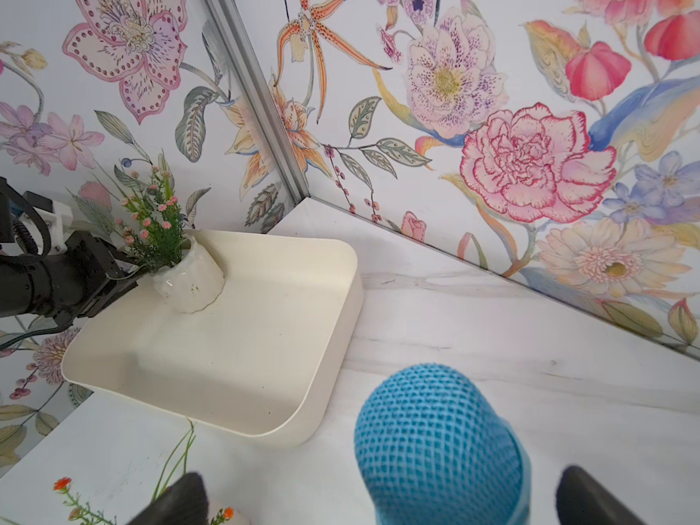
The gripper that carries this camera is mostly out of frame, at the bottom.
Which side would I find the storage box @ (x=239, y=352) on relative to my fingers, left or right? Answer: left
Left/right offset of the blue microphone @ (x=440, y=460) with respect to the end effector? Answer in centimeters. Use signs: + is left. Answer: -1.5
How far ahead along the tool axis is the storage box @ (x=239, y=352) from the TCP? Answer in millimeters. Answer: 351
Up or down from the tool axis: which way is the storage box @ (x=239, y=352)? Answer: down
